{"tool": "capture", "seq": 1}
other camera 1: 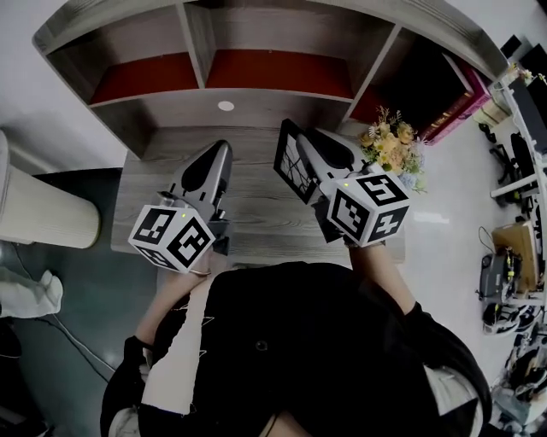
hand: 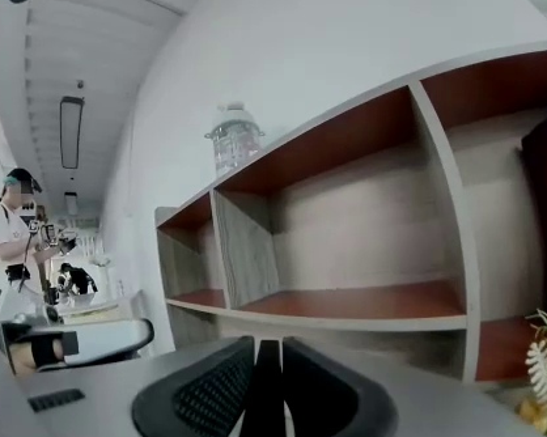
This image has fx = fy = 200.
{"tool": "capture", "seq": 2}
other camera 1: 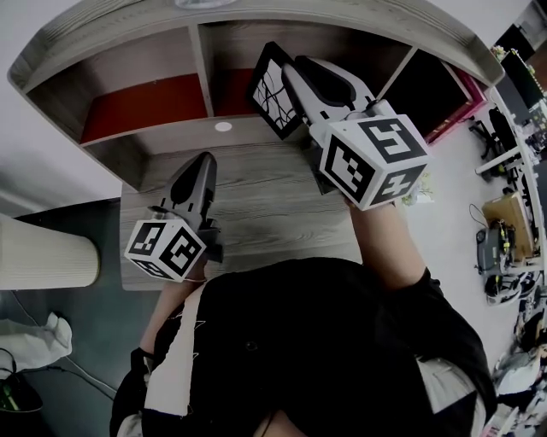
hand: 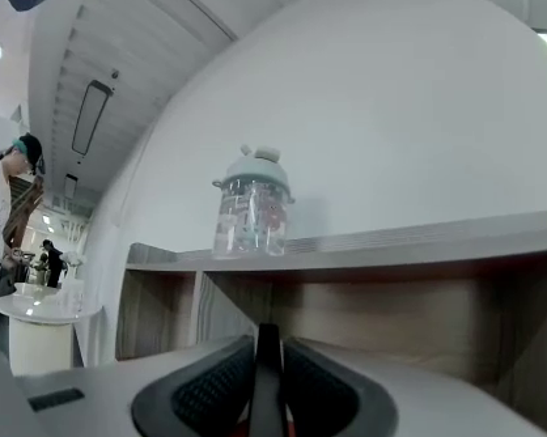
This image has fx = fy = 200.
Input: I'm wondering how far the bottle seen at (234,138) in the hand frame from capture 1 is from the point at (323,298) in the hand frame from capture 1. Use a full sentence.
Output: The Euclidean distance from the point at (323,298) in the hand frame from capture 1 to the bottle seen at (234,138) in the hand frame from capture 1 measures 30.1 cm.
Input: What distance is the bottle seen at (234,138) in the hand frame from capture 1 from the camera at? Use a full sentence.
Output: The camera is separated from the bottle seen at (234,138) in the hand frame from capture 1 by 33.9 cm.
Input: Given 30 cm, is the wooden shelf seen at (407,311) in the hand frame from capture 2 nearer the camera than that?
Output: yep
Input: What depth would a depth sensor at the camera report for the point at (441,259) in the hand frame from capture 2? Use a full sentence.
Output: From where the picture was taken, the point at (441,259) in the hand frame from capture 2 is about 8.9 cm away.
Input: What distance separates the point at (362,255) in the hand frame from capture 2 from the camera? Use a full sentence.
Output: Relative to the camera, the point at (362,255) in the hand frame from capture 2 sits at a depth of 11.7 cm.
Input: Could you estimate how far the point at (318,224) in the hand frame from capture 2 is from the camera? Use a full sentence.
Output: Looking through the camera, the point at (318,224) in the hand frame from capture 2 is about 29.0 cm away.
